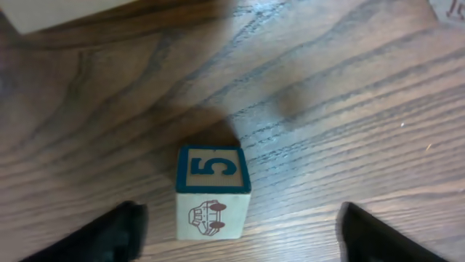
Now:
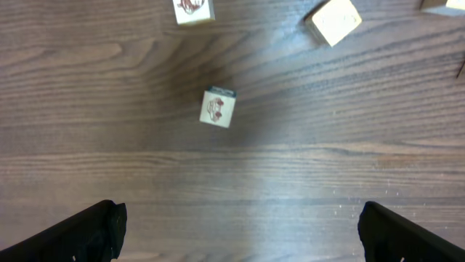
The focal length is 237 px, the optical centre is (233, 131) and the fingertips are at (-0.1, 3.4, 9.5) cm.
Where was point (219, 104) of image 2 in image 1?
[217, 209]
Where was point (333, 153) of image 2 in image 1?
[410, 200]
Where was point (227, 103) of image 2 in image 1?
[234, 205]
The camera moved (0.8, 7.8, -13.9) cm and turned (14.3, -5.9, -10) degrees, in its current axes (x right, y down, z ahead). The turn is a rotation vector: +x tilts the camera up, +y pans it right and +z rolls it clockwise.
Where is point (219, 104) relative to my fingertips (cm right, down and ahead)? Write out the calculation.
In image 1: (217, 209)
Lens distortion: small
Corrected for the turn = (217, 209) rotated by (-14.3, 5.9, 10) degrees = (221, 279)
Disparity in y = 279 - 104 = 175 px
Pixels from centre = 279 - 131 = 148 px
Depth = (focal length * move down - pixels from centre * move ahead) / disparity = (237 * 7.8 - 148 * (-13.9)) / 175 = (1848.6 - (-2057.2)) / 175 = 3905.8 / 175 = 22.3 cm
Right of the camera = (x - centre x) * depth / focal length = (219 - 233) * 22.3 / 237 = -1.3 cm
Down from the camera = (y - centre y) * depth / focal length = (104 - 131) * 22.3 / 237 = -2.5 cm
From the fingertips = (right, down, depth) - fingertips = (-1.3, -2.5, 22.3) - (-0.1, 3.4, 9.5) = (-1.2, -5.9, 12.8) cm
If I closed now, would that point be between the fingertips? no
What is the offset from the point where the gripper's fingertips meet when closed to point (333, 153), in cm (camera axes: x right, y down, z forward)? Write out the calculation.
In image 1: (410, 200)
Lens distortion: small
Corrected for the turn = (410, 200) rotated by (-14.3, 5.9, 10) degrees = (457, 323)
Disparity in y = 323 - 153 = 170 px
Pixels from centre = 323 - 131 = 192 px
Depth = (focal length * move down - pixels from centre * move ahead) / disparity = (237 * 7.8 - 192 * (-13.9)) / 170 = (1848.6 - (-2668.8)) / 170 = 4517.4 / 170 = 26.6 cm
Right of the camera = (x - centre x) * depth / focal length = (333 - 233) * 26.6 / 237 = 11.2 cm
Down from the camera = (y - centre y) * depth / focal length = (153 - 131) * 26.6 / 237 = 2.5 cm
From the fingertips = (right, down, depth) - fingertips = (11.2, 2.5, 26.6) - (-0.1, 3.4, 9.5) = (11.3, -0.9, 17.1) cm
If I closed now, would that point be between the fingertips? no
